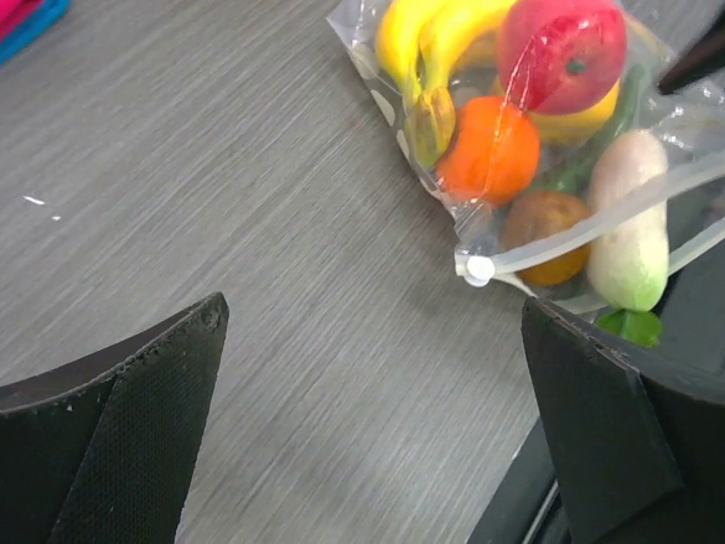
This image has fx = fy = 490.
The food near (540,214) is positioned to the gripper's right.
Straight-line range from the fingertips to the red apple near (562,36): 20.4 centimeters.
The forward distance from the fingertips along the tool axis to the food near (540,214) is 12.0 centimeters.
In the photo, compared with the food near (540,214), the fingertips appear lower.
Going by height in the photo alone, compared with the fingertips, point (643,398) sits lower.
